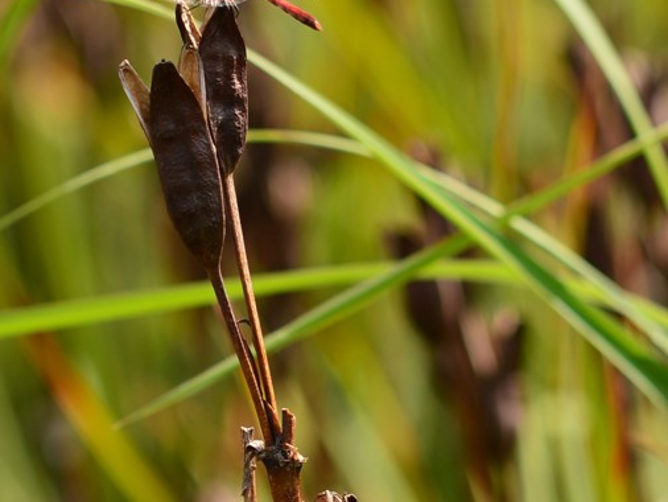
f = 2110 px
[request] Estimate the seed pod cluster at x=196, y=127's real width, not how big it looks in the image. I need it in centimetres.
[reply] My estimate is 2.2 centimetres.
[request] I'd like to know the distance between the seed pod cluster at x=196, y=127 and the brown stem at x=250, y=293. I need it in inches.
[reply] About 1.6 inches, straight-line.
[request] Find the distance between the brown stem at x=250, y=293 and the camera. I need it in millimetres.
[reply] Looks like 411 millimetres.
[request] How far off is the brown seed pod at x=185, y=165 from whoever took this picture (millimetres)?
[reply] I'd say 432 millimetres.
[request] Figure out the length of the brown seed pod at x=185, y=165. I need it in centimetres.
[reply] It's about 4.5 centimetres long.
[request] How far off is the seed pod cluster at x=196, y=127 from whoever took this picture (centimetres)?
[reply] Depth: 42.9 centimetres.
